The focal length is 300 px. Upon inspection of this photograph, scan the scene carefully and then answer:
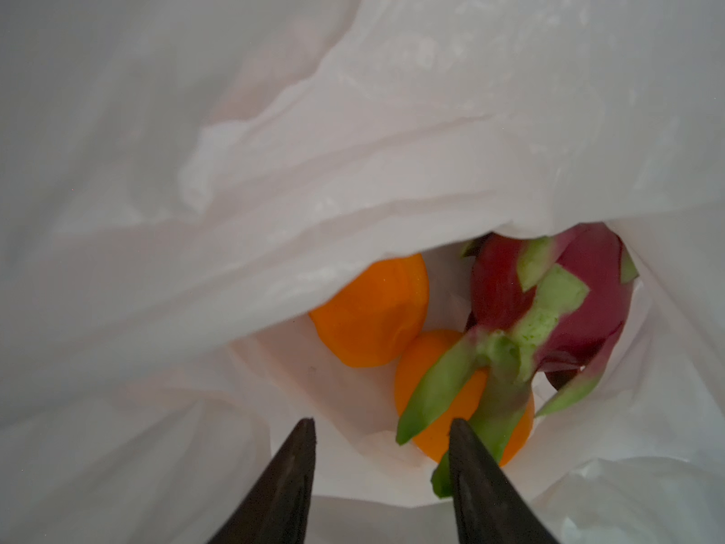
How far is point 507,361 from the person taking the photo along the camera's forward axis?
0.130 meters

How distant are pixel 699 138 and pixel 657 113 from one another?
11mm

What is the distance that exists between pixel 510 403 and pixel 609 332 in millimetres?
58

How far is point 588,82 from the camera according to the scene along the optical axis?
6.3 cm

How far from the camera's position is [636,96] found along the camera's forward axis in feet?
0.207

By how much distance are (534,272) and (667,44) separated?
3.07 inches

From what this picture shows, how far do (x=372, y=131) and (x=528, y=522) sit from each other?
0.077 m

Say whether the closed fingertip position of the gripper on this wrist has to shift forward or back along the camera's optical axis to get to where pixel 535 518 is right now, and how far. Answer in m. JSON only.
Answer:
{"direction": "back", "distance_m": 0.037}

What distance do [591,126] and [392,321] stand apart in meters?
0.112

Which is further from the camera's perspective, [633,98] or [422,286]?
[422,286]

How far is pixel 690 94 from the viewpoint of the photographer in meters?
0.060

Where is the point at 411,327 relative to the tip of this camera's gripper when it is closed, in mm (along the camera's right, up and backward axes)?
(21, 21, -67)

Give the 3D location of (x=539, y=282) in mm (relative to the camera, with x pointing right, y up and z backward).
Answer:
(77, -4, -126)

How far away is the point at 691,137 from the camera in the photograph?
64mm

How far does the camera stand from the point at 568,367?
5.11 inches

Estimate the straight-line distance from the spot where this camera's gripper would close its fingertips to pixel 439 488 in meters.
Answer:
0.025

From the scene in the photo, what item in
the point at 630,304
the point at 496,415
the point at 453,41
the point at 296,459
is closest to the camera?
the point at 453,41

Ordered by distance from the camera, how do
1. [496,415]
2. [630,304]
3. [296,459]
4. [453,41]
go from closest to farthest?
[453,41], [296,459], [496,415], [630,304]

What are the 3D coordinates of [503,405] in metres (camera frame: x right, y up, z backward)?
(0.059, -0.052, -0.124)

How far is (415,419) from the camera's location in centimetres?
11.0

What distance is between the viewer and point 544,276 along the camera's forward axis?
127mm

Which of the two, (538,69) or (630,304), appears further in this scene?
(630,304)

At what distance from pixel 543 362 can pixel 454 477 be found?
66mm

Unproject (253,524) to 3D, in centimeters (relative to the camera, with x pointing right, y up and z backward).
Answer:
(-2.1, -4.5, -6.1)

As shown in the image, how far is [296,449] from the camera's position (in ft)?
0.265

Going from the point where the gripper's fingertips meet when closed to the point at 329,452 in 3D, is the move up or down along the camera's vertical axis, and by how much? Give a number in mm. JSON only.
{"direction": "down", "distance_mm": 47}
